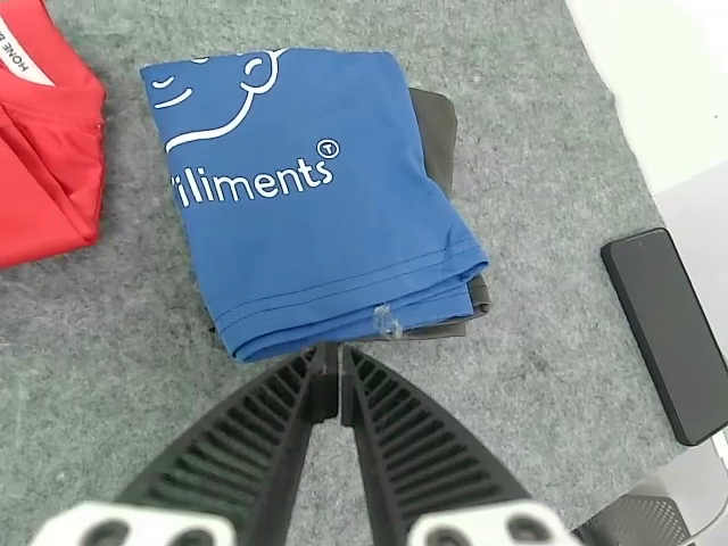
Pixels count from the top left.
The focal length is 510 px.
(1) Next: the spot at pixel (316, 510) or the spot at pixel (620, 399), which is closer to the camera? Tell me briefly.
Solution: The spot at pixel (316, 510).
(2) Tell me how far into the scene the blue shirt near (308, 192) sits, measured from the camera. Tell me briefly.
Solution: Roughly 27.6 centimeters.
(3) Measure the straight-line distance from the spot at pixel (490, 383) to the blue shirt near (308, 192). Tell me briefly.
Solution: approx 16.9 centimeters
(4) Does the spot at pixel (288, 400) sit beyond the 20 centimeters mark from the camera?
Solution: no
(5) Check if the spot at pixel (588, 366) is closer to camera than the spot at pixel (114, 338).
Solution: no
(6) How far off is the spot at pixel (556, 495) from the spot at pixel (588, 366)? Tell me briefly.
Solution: Looks like 9.4 centimeters.
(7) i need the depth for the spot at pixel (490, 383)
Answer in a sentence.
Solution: It's 33.3 centimeters away.
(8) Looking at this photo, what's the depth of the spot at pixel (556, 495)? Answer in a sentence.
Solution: I'd say 32.9 centimeters.
